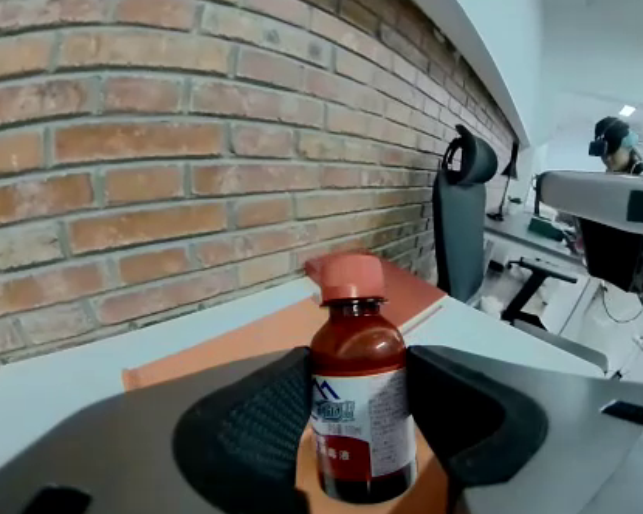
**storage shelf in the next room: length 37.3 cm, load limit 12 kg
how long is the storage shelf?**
37.3 cm

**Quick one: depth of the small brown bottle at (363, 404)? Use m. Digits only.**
0.080

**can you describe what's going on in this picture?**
a gripper with dark pads is holding a small bottle with a red cap above a white table with some orange and red sheets on it. a brick wall runs along the left side. in the background there's a dark office chair and someone wearing a headset.

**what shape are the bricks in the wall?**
they're rectangular.

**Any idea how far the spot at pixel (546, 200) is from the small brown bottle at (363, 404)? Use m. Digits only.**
0.166

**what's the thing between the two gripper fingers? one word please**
bottle

